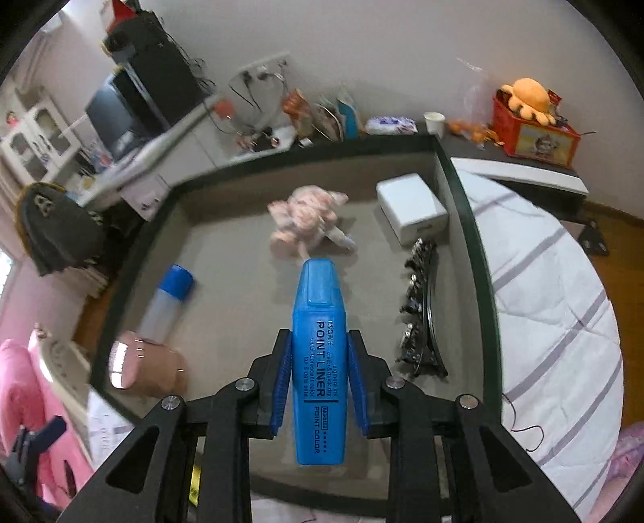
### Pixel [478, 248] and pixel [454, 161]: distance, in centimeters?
73.1 cm

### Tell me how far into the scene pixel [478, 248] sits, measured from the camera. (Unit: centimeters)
10.1 cm

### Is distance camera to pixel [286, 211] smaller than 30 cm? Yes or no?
yes

